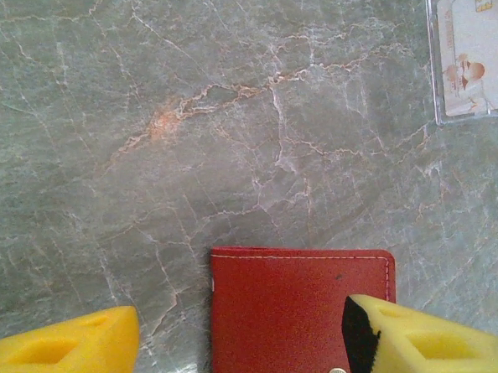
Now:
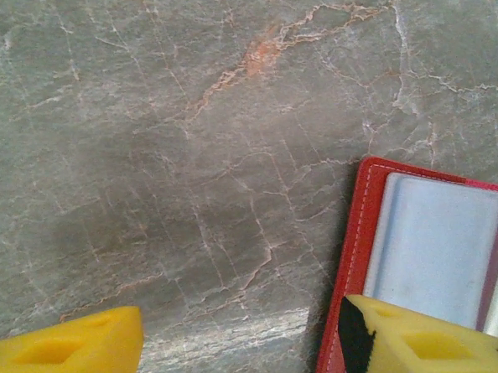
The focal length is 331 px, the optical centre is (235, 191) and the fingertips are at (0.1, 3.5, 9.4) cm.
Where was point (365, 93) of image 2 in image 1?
[253, 155]
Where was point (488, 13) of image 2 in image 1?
[339, 97]
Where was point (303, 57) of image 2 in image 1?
[200, 125]
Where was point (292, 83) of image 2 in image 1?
[191, 147]
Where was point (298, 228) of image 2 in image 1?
[200, 273]
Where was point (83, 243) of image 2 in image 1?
out of view
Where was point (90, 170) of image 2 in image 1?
out of view
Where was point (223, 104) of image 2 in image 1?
[129, 165]
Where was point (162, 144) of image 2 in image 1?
[69, 202]
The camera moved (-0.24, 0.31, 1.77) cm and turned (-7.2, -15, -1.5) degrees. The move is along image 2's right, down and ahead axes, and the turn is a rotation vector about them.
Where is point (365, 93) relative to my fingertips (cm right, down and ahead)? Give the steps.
Same point in image 1: (253, 155)
Lens distortion: small, but the point shifts too little to triangulate reliably
Depth by eye ≈ 13.3 cm
Right of the camera = (x - centre x) × depth / focal length = (365 - 235) × 13.3 / 331 = 5.2 cm
Down from the camera = (y - centre y) × depth / focal length = (93 - 191) × 13.3 / 331 = -3.9 cm
Offset = (right, down, depth) - fingertips = (5.2, -3.9, 13.3) - (0.1, 3.5, 9.4) = (5.1, -7.4, 3.9) cm
Would closing now pinch that exact spot? no
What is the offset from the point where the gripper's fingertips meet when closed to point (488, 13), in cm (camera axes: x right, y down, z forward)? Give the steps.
Same point in image 1: (339, 97)
Lens distortion: small, but the point shifts too little to triangulate reliably
Depth by eye ≈ 14.5 cm
Right of the camera = (x - centre x) × depth / focal length = (488 - 235) × 14.5 / 331 = 11.1 cm
Down from the camera = (y - centre y) × depth / focal length = (13 - 191) × 14.5 / 331 = -7.8 cm
Offset = (right, down, depth) - fingertips = (11.1, -7.8, 14.5) - (0.1, 3.5, 9.4) = (11.0, -11.3, 5.1) cm
Would closing now pinch that exact spot? no
